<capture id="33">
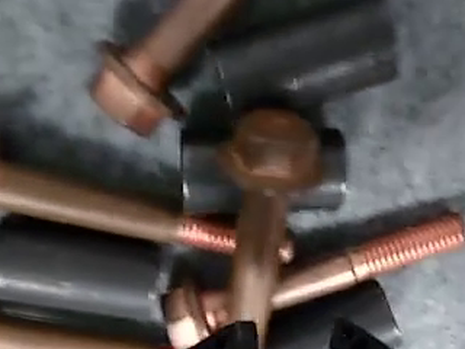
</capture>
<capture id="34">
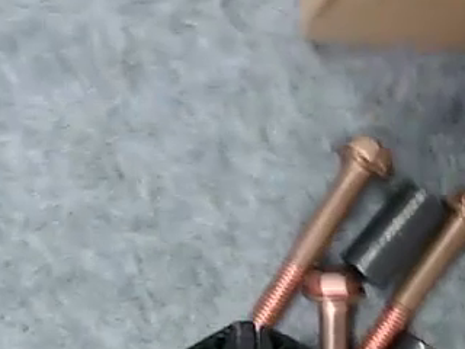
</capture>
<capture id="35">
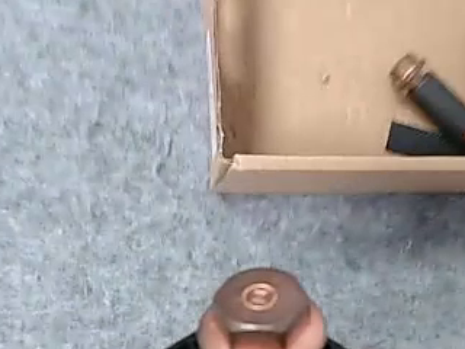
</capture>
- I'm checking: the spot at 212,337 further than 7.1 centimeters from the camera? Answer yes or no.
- yes
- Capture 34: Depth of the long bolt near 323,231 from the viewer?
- 20.8 centimeters
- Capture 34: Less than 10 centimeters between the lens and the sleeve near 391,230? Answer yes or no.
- no
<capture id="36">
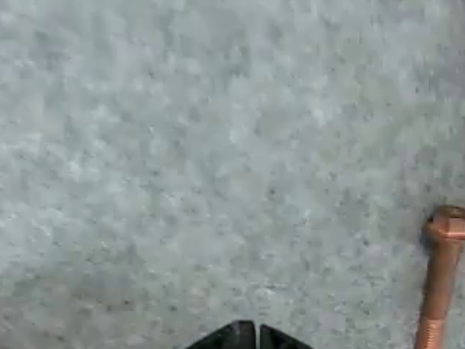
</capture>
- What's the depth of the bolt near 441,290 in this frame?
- 25.7 centimeters
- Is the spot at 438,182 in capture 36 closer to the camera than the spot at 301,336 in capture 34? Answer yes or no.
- no
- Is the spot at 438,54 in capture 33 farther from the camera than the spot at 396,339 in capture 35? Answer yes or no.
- no
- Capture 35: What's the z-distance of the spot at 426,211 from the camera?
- 34.4 centimeters
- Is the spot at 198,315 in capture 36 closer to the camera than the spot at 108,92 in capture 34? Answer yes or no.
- no
